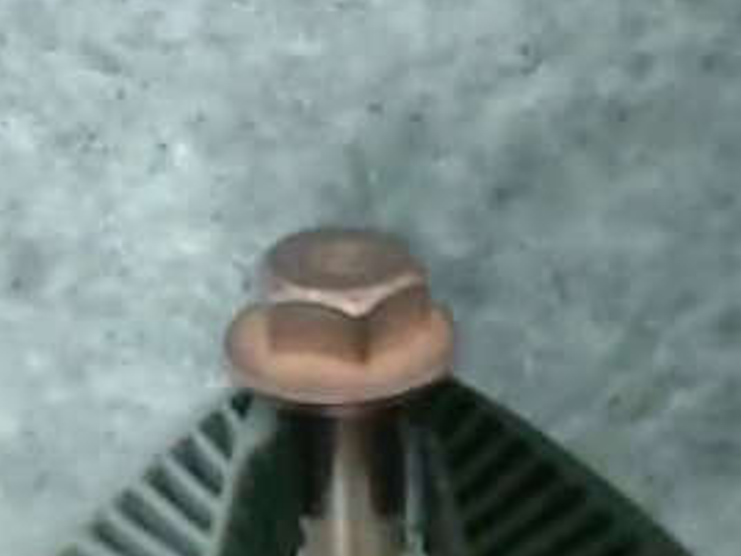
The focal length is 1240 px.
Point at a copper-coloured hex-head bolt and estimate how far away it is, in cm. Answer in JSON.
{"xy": [346, 325], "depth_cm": 11.1}
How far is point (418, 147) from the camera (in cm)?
14.0
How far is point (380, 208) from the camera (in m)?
0.140
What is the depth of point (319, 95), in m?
0.139
